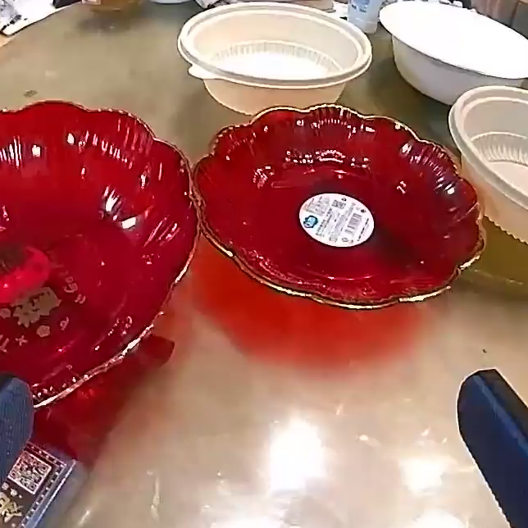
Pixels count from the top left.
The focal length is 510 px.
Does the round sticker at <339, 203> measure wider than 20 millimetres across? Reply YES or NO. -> YES
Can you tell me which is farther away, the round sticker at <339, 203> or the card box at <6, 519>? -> round sticker
